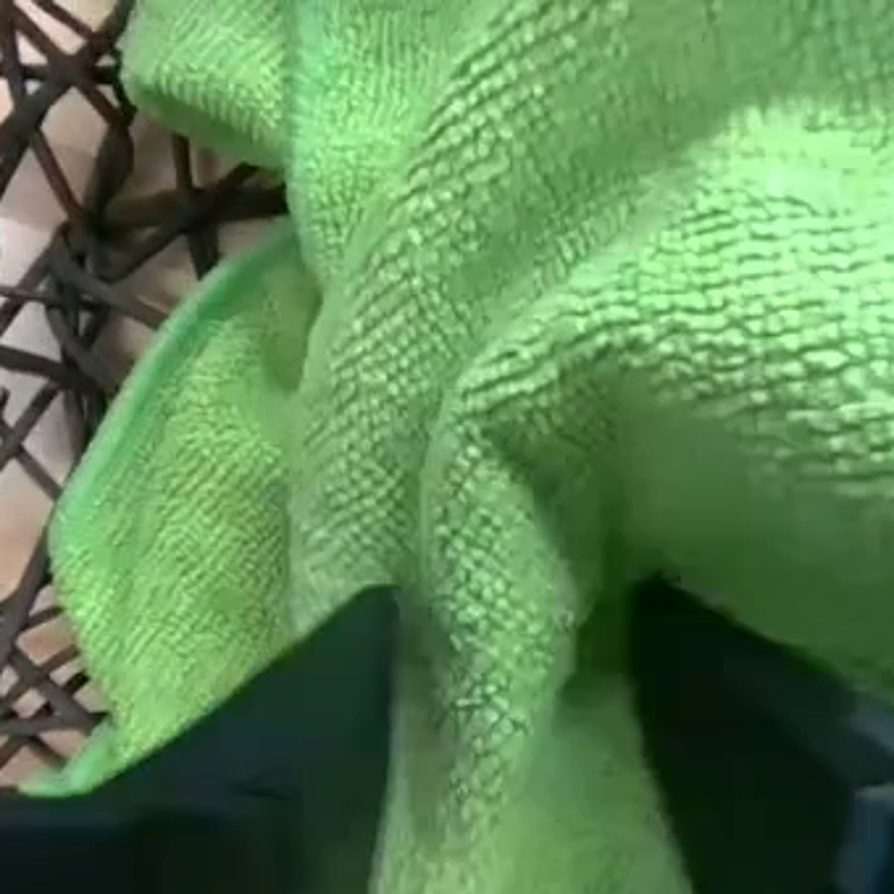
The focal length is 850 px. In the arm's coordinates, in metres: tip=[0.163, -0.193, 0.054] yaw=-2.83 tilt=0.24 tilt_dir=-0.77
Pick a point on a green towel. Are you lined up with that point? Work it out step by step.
Green towel: pixel (748, 301)
Where the gripper would land: (527, 617)
Error right in the picture ~ 0.018 m
Error up in the picture ~ 0.038 m
Picture right, in the arm's axes = (cos(yaw), sin(yaw)) = (cos(-2.83), sin(-2.83)) = (-0.952, -0.307)
Picture up, in the arm's axes = (-sin(yaw), cos(yaw)) = (0.307, -0.952)
Move = error right * picture right + error up * picture up = 0.018 * (-0.952, -0.307) + 0.038 * (0.307, -0.952) = (-0.005, -0.042) m
Target = tip + move = (0.163, -0.193) + (-0.005, -0.042) = (0.158, -0.235) m
Distance to move = sqrt((-0.005)**2 + (-0.042)**2) = 0.042 m
Lined up (within 0.02 m)? 0.042 >= 0.02, so no
